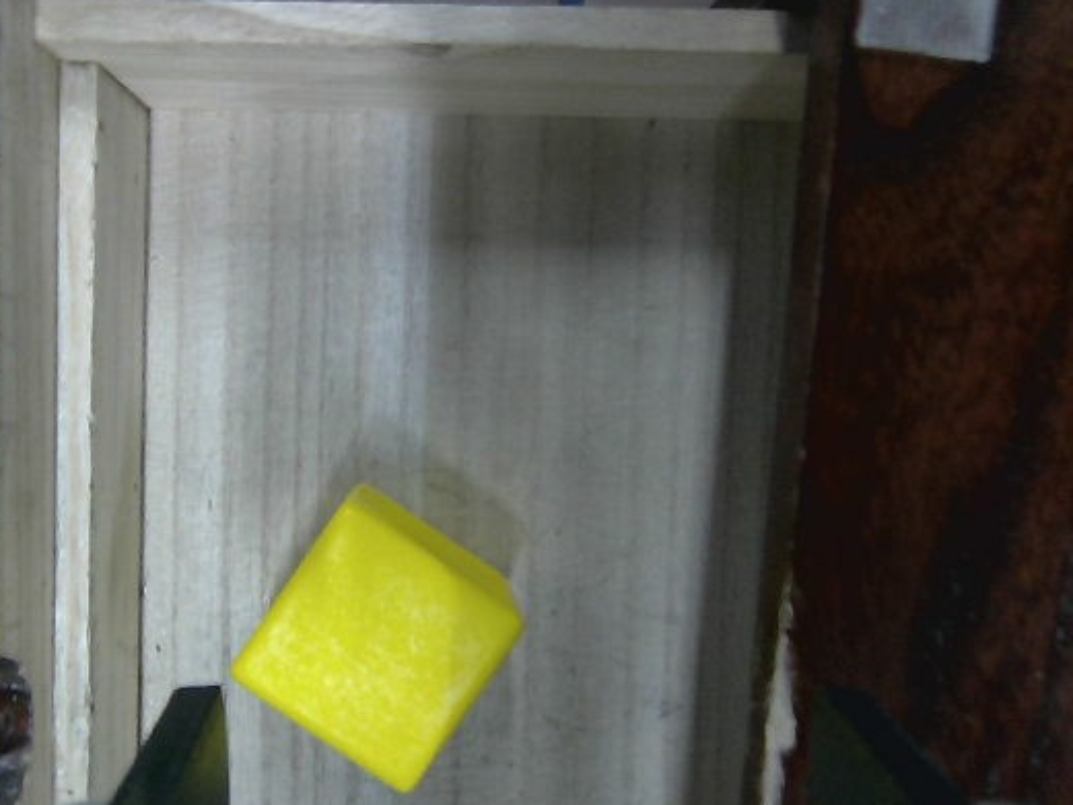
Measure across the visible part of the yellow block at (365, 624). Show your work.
Actual size ~ 5.2 cm
Edge pixels: (294, 576), (475, 699)
Size in the image = sqrt((475 - 294)**2 + (699 - 576)**2) = 219 px
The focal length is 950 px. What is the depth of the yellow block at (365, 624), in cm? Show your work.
Depth = focal length * actual size / size in the image = 950 * 5.2 / 219 = 22.6 cm
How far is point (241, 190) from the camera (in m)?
0.252
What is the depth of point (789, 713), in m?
0.171
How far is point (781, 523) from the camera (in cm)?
17.5
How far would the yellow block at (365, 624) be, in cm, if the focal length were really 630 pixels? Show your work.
Depth = focal length * actual size / size in the image = 630 * 5.2 / 219 = 15.0 cm
